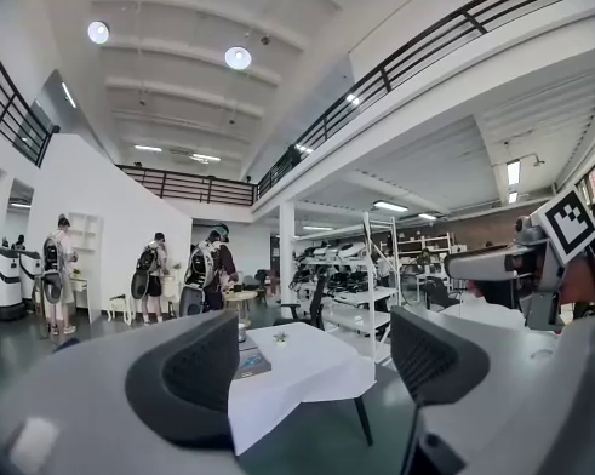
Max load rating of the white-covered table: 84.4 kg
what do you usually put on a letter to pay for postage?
a stamp
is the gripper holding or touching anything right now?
No, there's nothing between the gripper's jaws.
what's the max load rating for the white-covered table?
The white-covered table is rated for a max load of 84.4 kg.
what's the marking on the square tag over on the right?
black and white fiducial-style pattern
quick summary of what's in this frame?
A wide-angle view of a high-ceilinged workshop with a white-covered table in front, people wearing backpack-like gear on the left, and cluttered shelving behind.
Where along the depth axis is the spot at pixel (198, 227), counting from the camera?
5.87 m.
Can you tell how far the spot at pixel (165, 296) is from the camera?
3.07 m.
